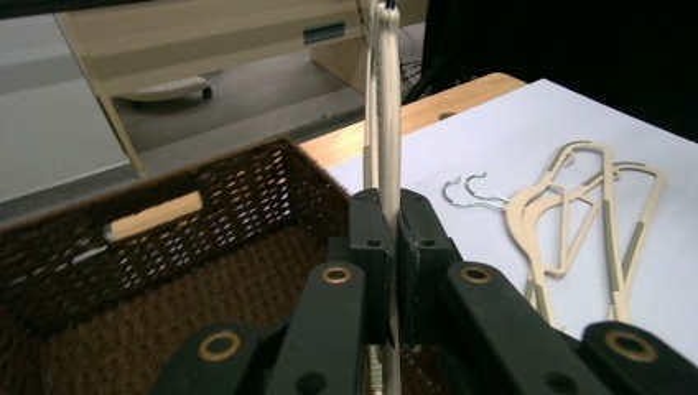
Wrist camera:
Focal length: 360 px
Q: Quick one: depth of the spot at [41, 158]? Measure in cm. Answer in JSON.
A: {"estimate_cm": 115.2}
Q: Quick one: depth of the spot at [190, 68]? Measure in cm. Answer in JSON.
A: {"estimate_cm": 132.3}
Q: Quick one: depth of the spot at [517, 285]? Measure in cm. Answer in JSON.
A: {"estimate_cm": 36.8}
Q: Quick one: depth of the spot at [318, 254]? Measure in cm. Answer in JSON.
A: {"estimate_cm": 37.9}
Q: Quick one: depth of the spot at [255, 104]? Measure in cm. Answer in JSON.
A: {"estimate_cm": 180.7}
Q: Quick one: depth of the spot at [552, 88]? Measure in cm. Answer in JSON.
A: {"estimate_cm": 69.9}
